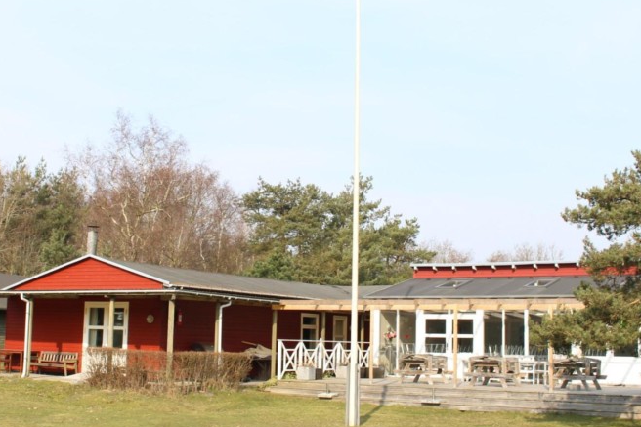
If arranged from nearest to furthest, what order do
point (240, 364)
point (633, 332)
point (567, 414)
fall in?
point (633, 332)
point (567, 414)
point (240, 364)

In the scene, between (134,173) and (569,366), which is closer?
(569,366)

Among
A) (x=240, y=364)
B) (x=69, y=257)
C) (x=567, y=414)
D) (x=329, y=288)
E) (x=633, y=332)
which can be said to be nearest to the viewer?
(x=633, y=332)

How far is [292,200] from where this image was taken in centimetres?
5327

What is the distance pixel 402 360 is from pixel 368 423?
7.37m

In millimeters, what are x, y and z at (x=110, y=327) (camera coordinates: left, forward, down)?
(6175, 26680, 3370)

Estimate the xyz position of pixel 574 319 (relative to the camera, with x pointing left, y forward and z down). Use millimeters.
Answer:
(-4294, 15853, 1790)

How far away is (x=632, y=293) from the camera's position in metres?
16.3

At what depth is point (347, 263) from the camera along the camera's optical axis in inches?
1865

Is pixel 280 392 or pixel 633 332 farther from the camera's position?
pixel 280 392

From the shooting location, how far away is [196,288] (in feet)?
79.0

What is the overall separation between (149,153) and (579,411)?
31.2 meters

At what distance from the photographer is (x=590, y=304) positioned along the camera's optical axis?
15.8m

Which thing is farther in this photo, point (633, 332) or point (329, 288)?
point (329, 288)

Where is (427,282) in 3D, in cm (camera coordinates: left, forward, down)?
(-357, 3098, 232)

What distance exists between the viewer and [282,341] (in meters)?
26.7

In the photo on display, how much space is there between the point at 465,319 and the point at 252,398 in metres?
8.21

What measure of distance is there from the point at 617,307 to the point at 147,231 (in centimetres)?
3319

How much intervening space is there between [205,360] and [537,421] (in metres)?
8.12

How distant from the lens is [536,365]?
23223 mm

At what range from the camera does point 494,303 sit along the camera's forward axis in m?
22.5

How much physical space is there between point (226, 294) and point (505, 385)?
7.86 metres

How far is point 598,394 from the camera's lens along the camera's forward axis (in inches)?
803
